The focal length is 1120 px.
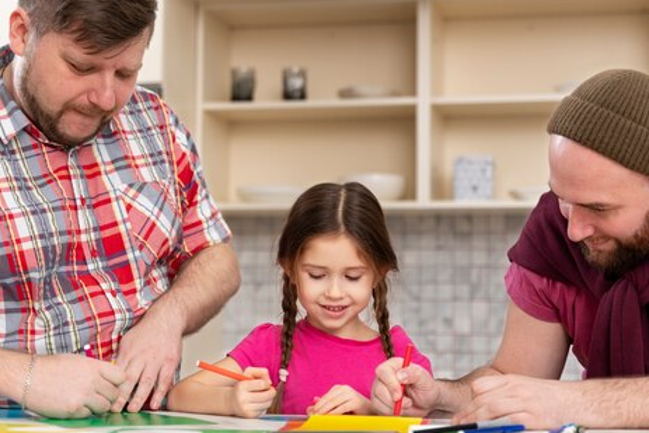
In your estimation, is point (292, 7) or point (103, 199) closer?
point (103, 199)

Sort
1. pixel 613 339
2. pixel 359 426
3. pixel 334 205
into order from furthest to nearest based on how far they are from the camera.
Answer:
pixel 334 205, pixel 613 339, pixel 359 426

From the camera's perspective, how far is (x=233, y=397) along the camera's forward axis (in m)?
1.78

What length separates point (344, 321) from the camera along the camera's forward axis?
2112mm

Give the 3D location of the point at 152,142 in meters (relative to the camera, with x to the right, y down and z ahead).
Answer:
(-0.32, -0.14, 2.09)

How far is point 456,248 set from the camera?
153 inches

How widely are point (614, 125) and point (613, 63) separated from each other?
2169mm

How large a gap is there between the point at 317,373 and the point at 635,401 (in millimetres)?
728

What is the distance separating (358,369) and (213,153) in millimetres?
1917

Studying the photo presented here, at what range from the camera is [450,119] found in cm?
392

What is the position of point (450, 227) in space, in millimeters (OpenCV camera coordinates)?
(437, 39, 3892)

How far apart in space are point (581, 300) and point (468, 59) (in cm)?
208

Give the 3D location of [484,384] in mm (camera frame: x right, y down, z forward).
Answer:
(220, 231, 1550)

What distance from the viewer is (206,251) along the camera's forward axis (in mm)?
2113

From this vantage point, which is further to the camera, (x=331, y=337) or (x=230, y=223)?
(x=230, y=223)

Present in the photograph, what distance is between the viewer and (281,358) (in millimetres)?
2151

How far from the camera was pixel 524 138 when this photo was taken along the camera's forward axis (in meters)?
3.86

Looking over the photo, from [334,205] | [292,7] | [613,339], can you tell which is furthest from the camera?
[292,7]

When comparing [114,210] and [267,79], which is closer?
[114,210]

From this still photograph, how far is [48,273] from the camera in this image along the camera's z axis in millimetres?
1850

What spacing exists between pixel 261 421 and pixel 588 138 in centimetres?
66

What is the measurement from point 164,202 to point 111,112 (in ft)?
0.82

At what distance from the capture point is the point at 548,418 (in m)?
1.50
